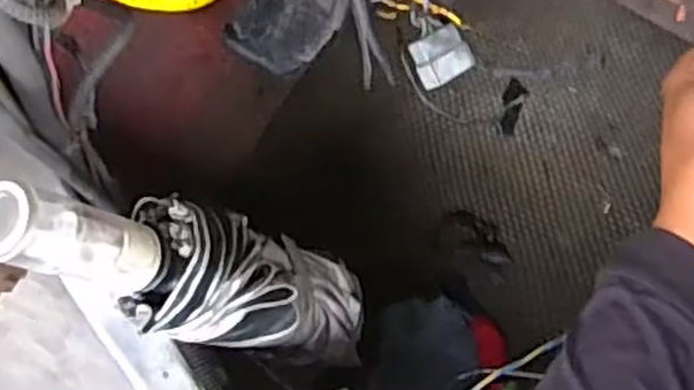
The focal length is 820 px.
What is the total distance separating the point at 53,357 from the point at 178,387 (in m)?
0.33

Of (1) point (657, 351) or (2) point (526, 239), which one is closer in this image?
(1) point (657, 351)

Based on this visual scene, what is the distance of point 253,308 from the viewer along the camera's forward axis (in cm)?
42.3

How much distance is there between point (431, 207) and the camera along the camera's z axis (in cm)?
67.8

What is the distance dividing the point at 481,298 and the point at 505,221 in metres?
0.08

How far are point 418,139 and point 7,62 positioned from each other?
0.40 meters

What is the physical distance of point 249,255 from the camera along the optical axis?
0.42m

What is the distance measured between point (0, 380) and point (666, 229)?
56.1cm

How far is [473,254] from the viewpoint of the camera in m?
0.66

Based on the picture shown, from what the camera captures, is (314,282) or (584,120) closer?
(314,282)

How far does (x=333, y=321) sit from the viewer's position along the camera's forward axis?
0.51m

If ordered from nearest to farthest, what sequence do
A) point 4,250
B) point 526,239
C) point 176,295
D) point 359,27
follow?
point 4,250, point 176,295, point 359,27, point 526,239

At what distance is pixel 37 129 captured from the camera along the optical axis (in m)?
0.39

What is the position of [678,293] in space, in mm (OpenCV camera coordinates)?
(131, 39, 318)

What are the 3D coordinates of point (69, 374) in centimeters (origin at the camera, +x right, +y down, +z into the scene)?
(-22.8, 14.8, 68.0)

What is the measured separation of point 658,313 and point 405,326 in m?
0.30

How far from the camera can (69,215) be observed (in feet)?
1.07

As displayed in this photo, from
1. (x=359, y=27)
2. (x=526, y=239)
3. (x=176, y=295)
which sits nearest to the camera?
(x=176, y=295)

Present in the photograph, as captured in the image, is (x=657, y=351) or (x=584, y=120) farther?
(x=584, y=120)

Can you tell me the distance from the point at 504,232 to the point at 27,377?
0.41 metres

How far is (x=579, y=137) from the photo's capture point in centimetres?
72.0

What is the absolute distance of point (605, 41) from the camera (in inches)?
30.06

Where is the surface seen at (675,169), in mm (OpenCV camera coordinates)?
(138, -11, 340)
